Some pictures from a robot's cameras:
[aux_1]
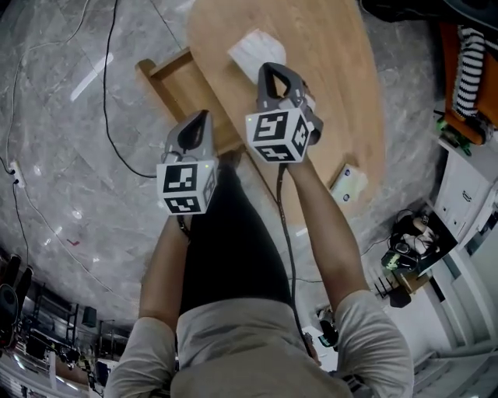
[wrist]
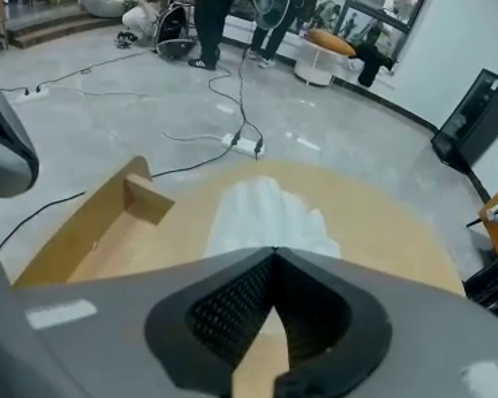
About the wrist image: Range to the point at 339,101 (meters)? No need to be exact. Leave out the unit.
1.8
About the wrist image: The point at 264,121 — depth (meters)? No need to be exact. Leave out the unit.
1.2
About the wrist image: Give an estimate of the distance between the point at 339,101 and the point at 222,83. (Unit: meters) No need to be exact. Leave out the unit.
1.2
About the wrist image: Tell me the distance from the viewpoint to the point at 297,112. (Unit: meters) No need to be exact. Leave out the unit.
1.4
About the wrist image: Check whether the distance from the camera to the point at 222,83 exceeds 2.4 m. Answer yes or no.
no
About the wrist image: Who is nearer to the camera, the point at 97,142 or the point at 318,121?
point at 97,142
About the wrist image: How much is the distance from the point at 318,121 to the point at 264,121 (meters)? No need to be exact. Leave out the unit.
0.5
